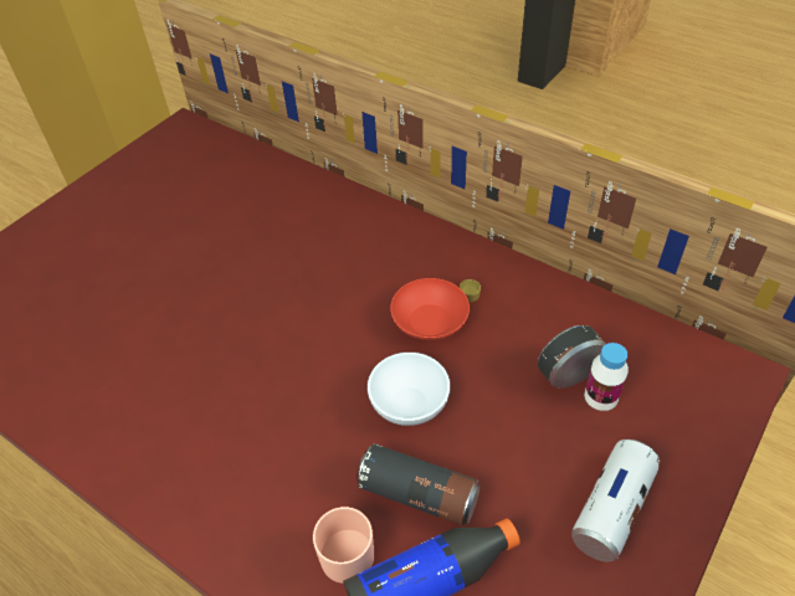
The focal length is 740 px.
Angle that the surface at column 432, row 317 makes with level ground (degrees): 0
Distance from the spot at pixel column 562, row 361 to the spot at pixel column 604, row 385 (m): 0.06
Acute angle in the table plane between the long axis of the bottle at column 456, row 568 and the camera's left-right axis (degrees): 25
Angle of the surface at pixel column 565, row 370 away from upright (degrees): 1
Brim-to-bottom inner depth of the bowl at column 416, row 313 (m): 0.03
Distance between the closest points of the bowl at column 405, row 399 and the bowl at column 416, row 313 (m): 0.03
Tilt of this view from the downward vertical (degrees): 42
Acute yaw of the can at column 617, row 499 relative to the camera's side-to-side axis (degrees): 57
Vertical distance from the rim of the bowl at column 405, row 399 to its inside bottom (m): 0.04
